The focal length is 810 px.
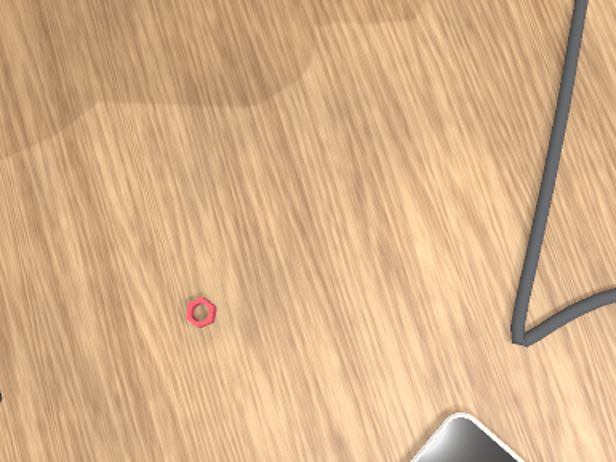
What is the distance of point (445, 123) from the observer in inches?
15.88

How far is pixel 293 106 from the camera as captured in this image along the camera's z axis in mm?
415

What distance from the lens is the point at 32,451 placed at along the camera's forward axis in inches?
15.95

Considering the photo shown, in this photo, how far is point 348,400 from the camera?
0.39m

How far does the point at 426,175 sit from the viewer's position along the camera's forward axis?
40.1 centimetres

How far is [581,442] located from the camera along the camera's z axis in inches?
14.68

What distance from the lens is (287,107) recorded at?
415 millimetres

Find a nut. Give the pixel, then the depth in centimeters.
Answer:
[192, 312], 40.2 centimeters
